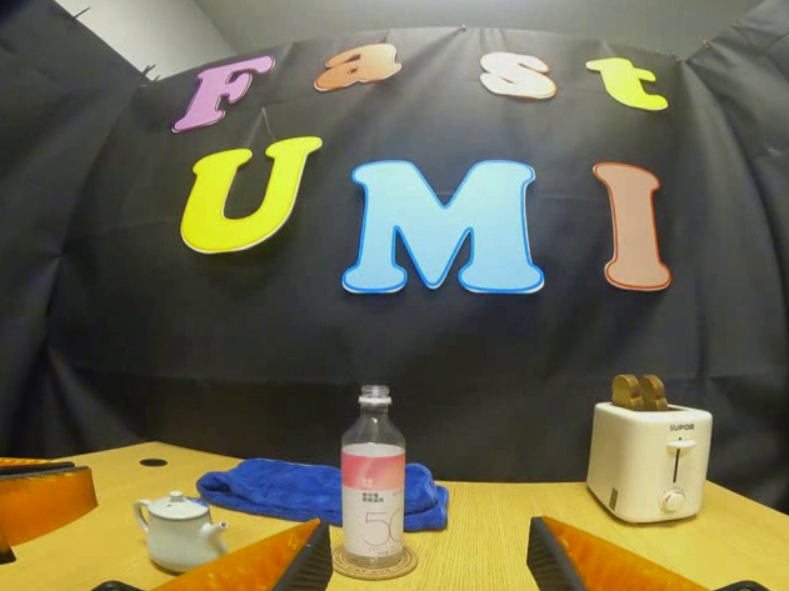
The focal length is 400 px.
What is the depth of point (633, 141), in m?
0.67
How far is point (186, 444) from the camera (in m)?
0.73
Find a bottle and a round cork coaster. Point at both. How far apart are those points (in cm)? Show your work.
Bottle: pixel (373, 441), depth: about 33.4 cm
Round cork coaster: pixel (407, 562), depth: about 33.5 cm
Offset across the image: about 14.4 cm
Depth offset = 33.5 - 33.4 = 0.1 cm
Straight-line distance = sqrt(offset across the image^2 + depth offset^2) = sqrt(14.4^2 + 0.1^2) = 14.4 cm
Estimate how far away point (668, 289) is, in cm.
63.5
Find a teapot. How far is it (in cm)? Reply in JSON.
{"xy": [184, 537], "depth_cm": 25.7}
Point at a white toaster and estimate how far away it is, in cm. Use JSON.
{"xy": [652, 444], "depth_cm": 39.9}
